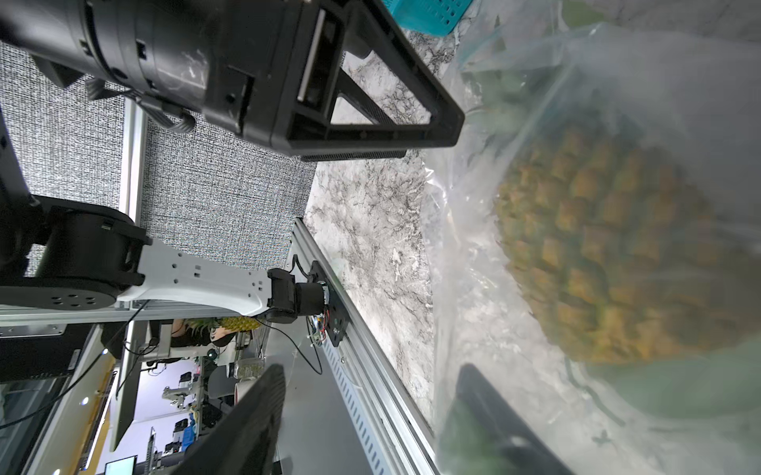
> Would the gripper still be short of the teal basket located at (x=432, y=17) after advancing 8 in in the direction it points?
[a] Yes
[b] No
a
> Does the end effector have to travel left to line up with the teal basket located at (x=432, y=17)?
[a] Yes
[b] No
b
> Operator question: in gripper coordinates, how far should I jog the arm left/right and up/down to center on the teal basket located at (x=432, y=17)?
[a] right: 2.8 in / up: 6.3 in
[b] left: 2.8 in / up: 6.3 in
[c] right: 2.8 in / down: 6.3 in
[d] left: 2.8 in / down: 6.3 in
a
